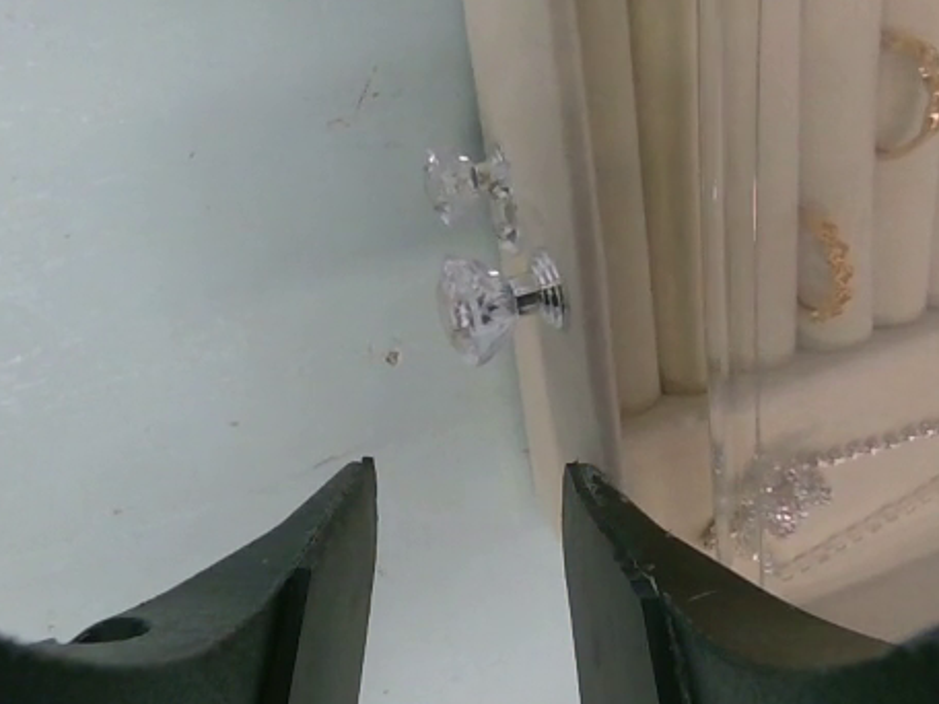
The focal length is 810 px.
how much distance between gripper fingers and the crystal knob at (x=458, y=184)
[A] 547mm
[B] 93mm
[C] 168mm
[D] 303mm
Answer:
B
